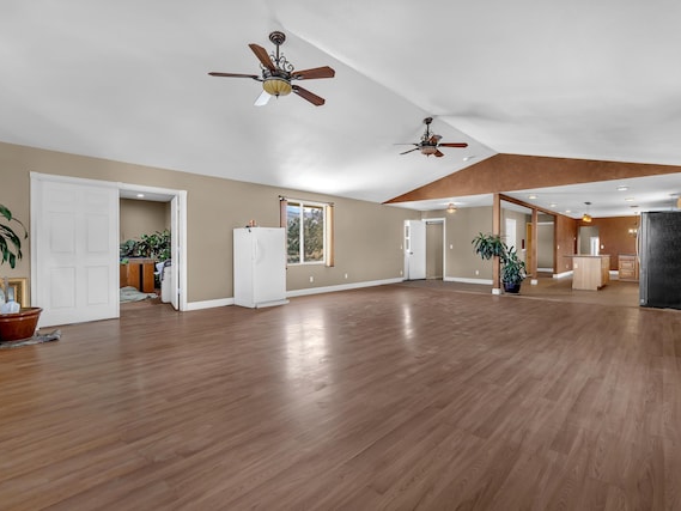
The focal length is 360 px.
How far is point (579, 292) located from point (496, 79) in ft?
22.6

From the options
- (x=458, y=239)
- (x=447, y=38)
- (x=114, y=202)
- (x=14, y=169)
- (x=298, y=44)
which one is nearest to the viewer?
(x=447, y=38)

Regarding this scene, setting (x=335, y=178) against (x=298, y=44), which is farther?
(x=335, y=178)

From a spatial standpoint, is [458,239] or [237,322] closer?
[237,322]

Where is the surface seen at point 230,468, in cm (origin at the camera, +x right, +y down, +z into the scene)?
(-55, 107, 183)

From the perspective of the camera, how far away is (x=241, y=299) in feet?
22.8

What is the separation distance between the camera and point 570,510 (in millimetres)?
1459

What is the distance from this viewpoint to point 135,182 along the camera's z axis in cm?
591

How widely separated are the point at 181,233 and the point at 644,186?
909 cm

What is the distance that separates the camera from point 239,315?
601 centimetres

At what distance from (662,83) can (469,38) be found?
1.75m

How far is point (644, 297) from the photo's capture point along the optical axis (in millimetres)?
6191

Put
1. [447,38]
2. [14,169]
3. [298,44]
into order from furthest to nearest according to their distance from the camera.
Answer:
[14,169] → [298,44] → [447,38]

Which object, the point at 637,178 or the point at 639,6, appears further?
the point at 637,178

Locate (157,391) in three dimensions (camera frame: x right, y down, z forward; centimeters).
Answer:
(-141, 105, 284)

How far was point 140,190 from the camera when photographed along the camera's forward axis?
6107mm

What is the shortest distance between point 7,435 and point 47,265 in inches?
145

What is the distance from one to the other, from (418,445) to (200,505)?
1.12 meters

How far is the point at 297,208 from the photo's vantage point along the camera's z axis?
850cm

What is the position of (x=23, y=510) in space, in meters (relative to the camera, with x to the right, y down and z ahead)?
(-1.33, 1.08, 1.58)

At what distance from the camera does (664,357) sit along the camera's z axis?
3.50 m

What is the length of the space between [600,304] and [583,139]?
338cm

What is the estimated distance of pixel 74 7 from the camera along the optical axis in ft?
9.98
